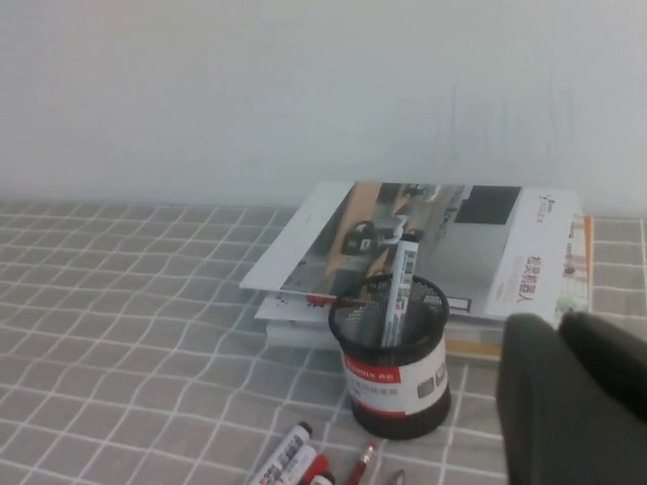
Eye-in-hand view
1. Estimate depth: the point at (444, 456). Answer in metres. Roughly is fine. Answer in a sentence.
The camera is separated from the point at (444, 456) by 0.47m.
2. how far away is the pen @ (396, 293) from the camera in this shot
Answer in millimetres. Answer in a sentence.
The camera sees the pen @ (396, 293) at a depth of 468mm.
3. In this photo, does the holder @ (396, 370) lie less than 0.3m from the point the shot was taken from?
No.
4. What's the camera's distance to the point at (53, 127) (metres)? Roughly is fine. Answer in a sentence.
Relative to the camera, the point at (53, 127) sits at a depth of 0.90m.
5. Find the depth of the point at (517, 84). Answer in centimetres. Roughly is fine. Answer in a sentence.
The point at (517, 84) lies at roughly 64cm from the camera.
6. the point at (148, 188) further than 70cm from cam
Yes.
